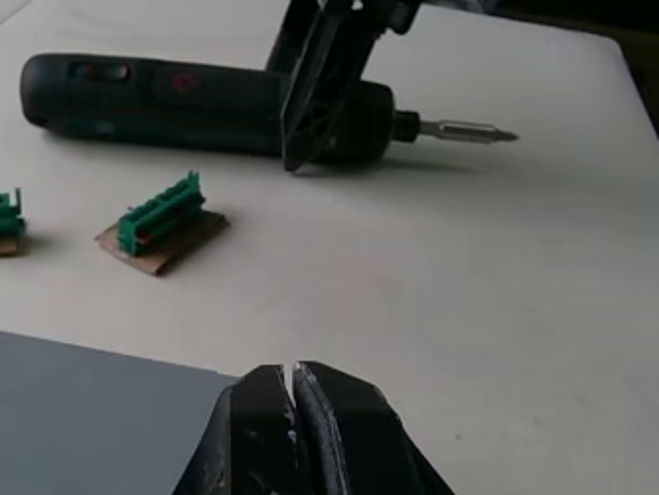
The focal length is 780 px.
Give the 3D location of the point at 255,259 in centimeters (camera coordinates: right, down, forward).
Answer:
(-3.0, 0.5, 31.1)

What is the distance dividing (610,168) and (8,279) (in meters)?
0.310

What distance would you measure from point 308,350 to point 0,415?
134mm

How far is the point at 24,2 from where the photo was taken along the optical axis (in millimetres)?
489

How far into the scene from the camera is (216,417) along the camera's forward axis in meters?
0.078

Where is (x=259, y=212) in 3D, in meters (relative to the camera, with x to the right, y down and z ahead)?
(-0.031, -0.015, 0.339)

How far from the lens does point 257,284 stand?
0.299m

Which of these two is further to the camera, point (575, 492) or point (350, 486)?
point (575, 492)

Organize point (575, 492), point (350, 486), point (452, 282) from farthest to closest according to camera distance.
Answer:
point (452, 282), point (575, 492), point (350, 486)

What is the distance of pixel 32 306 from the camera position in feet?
0.865

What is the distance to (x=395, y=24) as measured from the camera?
34.4 centimetres

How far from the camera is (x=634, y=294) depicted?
34.2 centimetres

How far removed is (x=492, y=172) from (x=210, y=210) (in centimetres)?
14.9

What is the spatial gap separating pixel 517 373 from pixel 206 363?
11.1cm

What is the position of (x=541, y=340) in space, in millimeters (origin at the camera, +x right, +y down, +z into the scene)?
(79, 36, 304)

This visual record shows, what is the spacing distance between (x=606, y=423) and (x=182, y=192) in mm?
177

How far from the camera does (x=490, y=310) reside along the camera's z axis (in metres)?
0.313

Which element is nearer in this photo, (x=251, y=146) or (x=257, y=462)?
(x=257, y=462)

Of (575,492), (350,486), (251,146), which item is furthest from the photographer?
(251,146)

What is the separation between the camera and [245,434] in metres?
0.073

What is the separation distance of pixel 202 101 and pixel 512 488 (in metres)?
0.214

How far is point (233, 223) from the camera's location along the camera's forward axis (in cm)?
32.8

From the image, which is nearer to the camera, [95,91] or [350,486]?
[350,486]
